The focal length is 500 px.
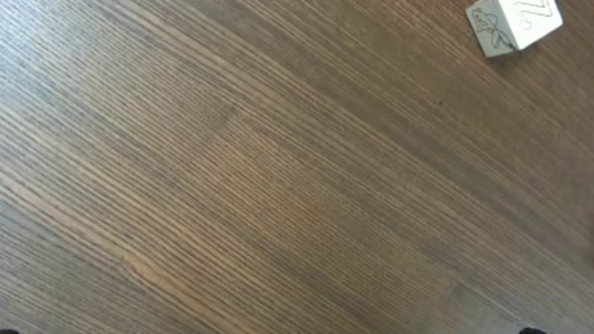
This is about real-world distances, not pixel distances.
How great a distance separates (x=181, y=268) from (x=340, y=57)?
138 mm

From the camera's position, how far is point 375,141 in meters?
0.275

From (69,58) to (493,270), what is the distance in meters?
0.260

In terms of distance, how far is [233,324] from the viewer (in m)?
0.260

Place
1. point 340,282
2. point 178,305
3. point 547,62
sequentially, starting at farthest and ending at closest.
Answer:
1. point 547,62
2. point 340,282
3. point 178,305

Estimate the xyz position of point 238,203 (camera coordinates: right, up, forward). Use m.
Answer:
(-0.031, -0.019, 0.257)

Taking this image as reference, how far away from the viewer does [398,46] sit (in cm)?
27.5

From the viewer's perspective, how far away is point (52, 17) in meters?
0.230

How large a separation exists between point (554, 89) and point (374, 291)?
161 mm

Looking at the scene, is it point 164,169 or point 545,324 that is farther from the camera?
point 545,324

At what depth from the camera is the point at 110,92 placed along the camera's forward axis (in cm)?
23.8

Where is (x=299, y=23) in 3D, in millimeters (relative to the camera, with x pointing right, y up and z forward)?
(1, 74, 260)

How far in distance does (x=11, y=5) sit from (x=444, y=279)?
0.877 feet

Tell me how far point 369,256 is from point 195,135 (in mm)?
116

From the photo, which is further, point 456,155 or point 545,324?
point 545,324

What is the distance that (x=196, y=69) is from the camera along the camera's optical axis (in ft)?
0.814

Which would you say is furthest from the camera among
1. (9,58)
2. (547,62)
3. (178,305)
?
(547,62)

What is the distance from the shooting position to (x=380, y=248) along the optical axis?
279mm

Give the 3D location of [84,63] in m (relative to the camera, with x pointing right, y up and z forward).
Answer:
(-0.102, 0.050, 0.234)

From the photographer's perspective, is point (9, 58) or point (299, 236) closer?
point (9, 58)

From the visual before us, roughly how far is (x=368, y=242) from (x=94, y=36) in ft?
0.582

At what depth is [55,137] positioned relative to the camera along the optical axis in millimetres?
233

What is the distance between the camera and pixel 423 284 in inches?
11.31
